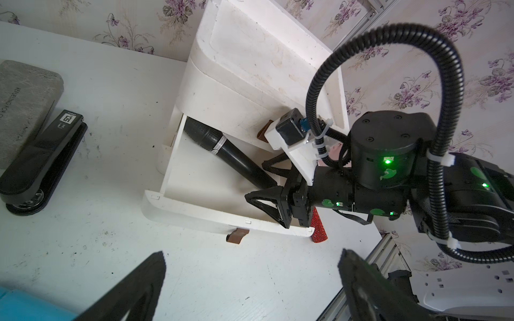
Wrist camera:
The black microphone at (236, 156) lies to the gripper's left.
In this image, the black stapler at (42, 166) sits on the gripper's left.
In this image, the depth of the black stapler at (42, 166) is roughly 23.2 centimeters.
